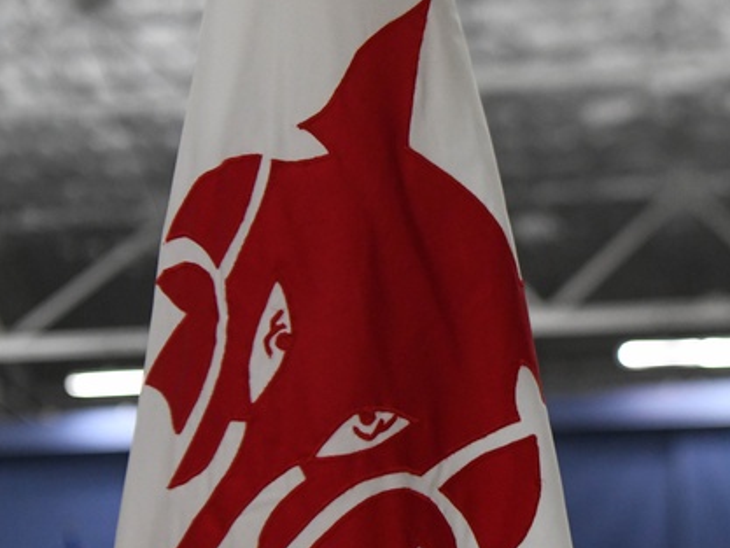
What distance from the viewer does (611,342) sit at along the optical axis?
64.0 feet

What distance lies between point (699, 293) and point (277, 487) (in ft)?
54.9

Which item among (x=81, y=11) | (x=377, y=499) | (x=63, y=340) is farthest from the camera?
(x=63, y=340)

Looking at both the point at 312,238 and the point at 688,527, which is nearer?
the point at 312,238

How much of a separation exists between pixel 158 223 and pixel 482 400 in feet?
50.5

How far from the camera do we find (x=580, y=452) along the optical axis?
1846cm

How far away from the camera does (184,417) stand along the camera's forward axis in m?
1.64

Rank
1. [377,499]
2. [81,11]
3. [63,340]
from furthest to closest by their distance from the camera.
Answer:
[63,340] → [81,11] → [377,499]

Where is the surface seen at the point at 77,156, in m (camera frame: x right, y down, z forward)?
(-2.76, -1.12, 16.27)

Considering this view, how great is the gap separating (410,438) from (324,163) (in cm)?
29

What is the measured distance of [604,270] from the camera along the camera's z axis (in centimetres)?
1615

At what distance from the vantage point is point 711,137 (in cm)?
1586

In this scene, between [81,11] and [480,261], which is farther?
[81,11]

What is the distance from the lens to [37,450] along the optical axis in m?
18.4

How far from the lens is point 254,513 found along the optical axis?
5.22 feet

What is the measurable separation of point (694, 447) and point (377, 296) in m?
17.2

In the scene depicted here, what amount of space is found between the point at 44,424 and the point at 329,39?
17.1 meters

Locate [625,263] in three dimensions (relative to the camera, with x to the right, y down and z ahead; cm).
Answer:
(278, -11, 1786)

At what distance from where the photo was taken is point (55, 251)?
58.6 feet

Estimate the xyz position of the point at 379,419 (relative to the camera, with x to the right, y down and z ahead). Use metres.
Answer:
(0.01, 0.14, 1.59)

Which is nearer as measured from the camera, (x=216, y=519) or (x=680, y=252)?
(x=216, y=519)

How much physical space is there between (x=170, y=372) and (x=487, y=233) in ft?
1.13

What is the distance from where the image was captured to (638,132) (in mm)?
15769
